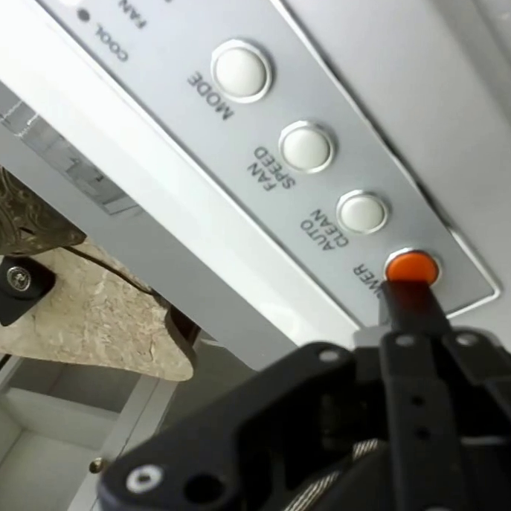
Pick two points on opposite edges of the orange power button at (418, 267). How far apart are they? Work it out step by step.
True size ≈ 1.6 cm
Opposite edges: (387, 264), (439, 270)
Size in pixels = √((439 − 387)² + (270 − 264)²) = 52 px
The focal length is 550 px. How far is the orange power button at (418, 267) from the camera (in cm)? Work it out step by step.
Distance from the camera = focal length × true size / size in pixels = 550 × 1.6 / 52 = 16.9 cm
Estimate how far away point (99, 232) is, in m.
0.260
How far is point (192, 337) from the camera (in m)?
0.833
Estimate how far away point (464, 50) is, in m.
0.127
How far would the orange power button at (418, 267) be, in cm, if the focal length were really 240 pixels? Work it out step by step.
Distance from the camera = focal length × true size / size in pixels = 240 × 1.6 / 52 = 7.4 cm
